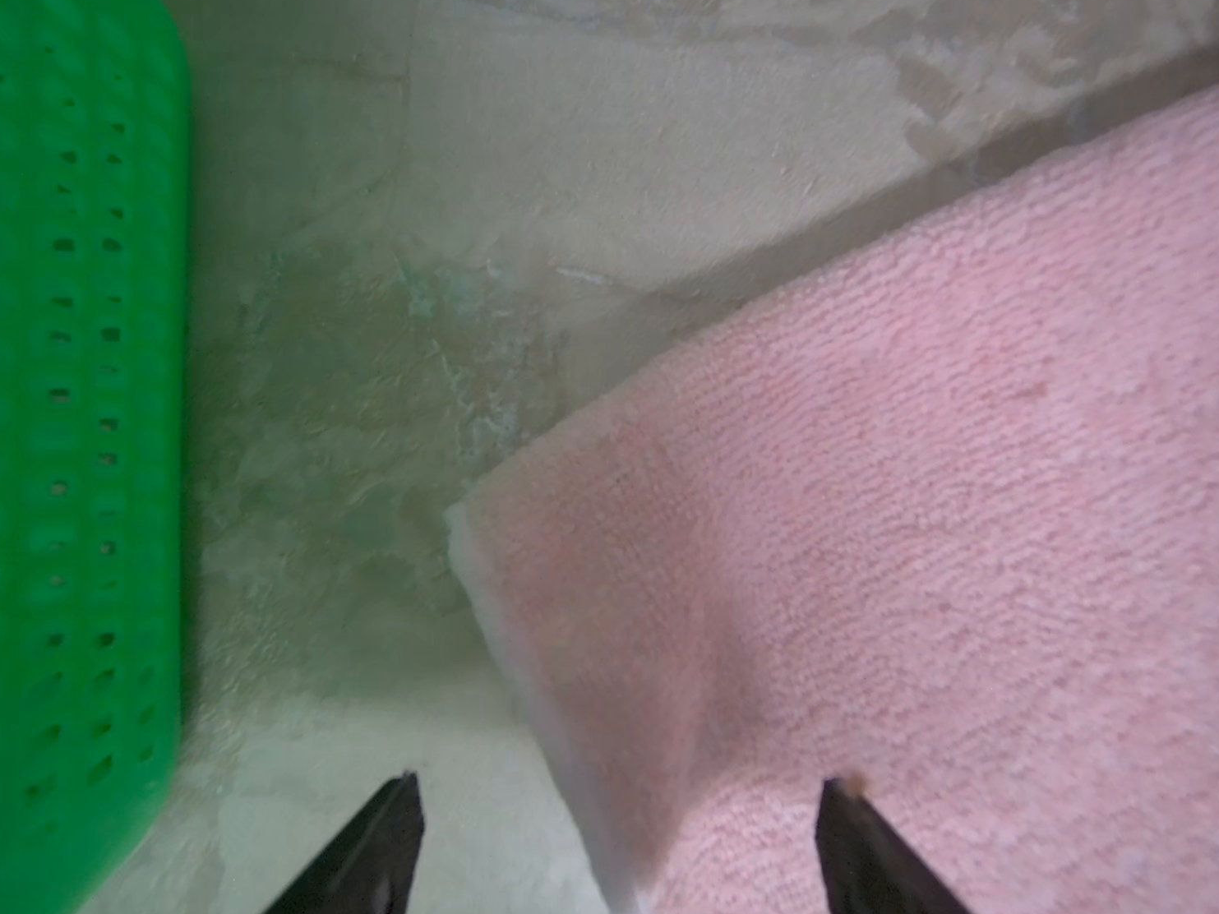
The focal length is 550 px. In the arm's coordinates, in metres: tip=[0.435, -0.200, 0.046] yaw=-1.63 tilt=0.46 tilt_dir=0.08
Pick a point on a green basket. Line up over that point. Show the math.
Green basket: pixel (22, 62)
Spot straight below the gripper: (622, 685)
Gap right in the image ≈ -0.101 m
Gap up in the image ≈ 0.112 m
Image right, in the arm's axes = (cos(yaw), sin(yaw)) = (cos(-1.63), sin(-1.63)) = (-0.059, -0.998)
Image up, in the arm's axes = (-sin(yaw), cos(yaw)) = (0.998, -0.059)
Move = gap right * image right + gap up * image up = -0.101 * (-0.059, -0.998) + 0.112 * (0.998, -0.059) = (0.118, 0.094) m
Target = tip + move = (0.435, -0.200) + (0.118, 0.094) = (0.553, -0.106) m
Distance to move = sqrt(0.118^2 + 0.094^2) = 0.151 m
Lined up before moving (within 0.02 m)? 0.151 >= 0.02, so no
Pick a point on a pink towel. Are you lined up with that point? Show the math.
Pink towel: pixel (998, 531)
Spot straight below the gripper: (622, 685)
Gap right in the image ≈ 0.078 m
Gap up in the image ≈ 0.033 m
Image right, in the arm's axes = (cos(yaw), sin(yaw)) = (cos(-1.63), sin(-1.63)) = (-0.059, -0.998)
Image up, in the arm's axes = (-sin(yaw), cos(yaw)) = (0.998, -0.059)
Move = gap right * image right + gap up * image up = 0.078 * (-0.059, -0.998) + 0.033 * (0.998, -0.059) = (0.028, -0.080) m
Target = tip + move = (0.435, -0.200) + (0.028, -0.080) = (0.463, -0.280) m
Distance to move = sqrt(0.028^2 + (-0.080)^2) = 0.085 m
Lined up (within 0.02 m)? 0.085 >= 0.02, so no
